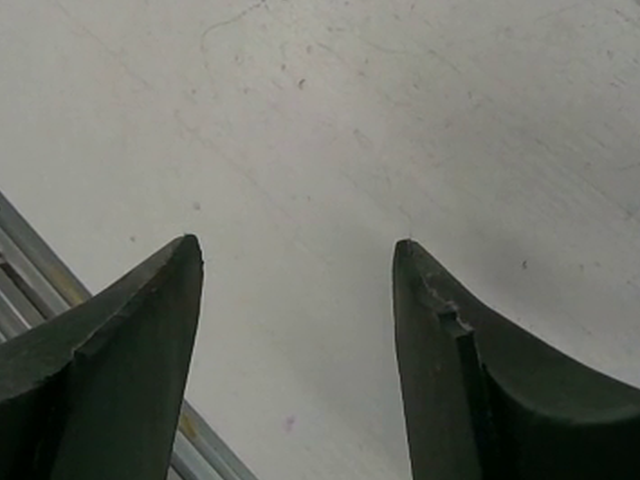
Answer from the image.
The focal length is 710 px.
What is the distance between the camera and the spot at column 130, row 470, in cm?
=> 10.2 centimeters.
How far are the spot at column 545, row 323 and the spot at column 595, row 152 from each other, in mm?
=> 53 millimeters.
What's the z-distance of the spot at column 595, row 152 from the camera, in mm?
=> 198 millimeters.
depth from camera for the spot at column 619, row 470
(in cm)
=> 4.6 centimeters.
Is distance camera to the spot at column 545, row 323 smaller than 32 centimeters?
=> Yes.
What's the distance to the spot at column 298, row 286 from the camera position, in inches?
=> 10.1 inches.
